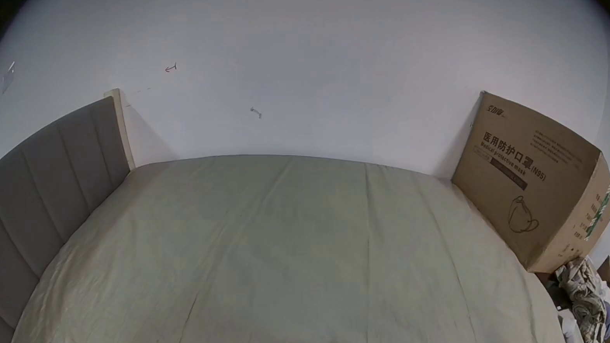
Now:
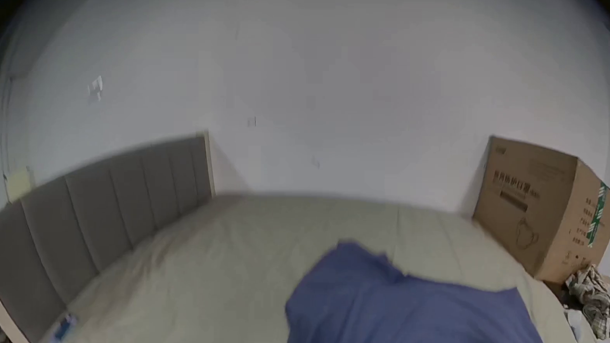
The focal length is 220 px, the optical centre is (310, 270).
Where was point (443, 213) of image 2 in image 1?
[419, 175]
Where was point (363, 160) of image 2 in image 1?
[319, 107]
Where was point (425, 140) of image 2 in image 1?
[404, 86]
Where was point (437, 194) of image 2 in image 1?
[412, 152]
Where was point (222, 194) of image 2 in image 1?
[143, 164]
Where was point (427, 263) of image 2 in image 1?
[414, 267]
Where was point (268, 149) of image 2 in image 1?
[193, 101]
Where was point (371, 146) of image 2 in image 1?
[331, 90]
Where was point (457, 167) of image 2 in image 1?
[440, 122]
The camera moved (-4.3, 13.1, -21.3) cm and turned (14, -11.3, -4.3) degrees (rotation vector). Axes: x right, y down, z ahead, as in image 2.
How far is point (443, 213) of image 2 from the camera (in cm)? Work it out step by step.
In image 1: (419, 175)
Lens distortion: too large to triangulate
Depth ≈ 99.6 cm
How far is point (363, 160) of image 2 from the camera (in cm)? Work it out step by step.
In image 1: (319, 107)
Lens distortion: too large to triangulate
Depth ≈ 98.4 cm
